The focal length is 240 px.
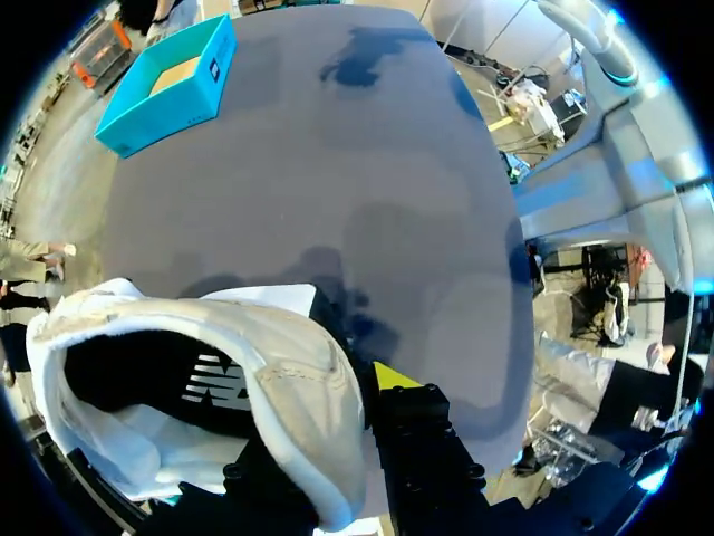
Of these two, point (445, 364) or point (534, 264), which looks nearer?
point (445, 364)

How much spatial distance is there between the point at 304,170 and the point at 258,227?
0.128 metres

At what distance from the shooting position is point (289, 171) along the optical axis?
0.378 m

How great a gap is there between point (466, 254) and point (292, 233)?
0.316 m

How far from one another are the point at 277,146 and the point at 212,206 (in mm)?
161

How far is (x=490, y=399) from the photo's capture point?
0.400 meters

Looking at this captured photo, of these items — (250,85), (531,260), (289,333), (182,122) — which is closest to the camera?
(289,333)

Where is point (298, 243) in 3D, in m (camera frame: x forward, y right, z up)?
(0.372, -0.091, 0.048)

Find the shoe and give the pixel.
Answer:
(224, 370)

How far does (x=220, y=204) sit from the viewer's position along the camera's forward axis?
1.174 feet

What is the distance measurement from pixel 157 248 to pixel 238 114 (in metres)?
0.320

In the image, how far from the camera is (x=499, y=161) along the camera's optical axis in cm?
44.2

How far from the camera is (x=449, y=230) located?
1.339 feet

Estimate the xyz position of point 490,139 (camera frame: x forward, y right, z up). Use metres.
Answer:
(0.445, 0.336, 0.335)

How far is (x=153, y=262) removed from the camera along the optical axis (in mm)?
331

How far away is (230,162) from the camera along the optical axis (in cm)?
36.4

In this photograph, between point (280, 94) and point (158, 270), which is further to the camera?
point (280, 94)

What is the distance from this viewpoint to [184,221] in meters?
0.346
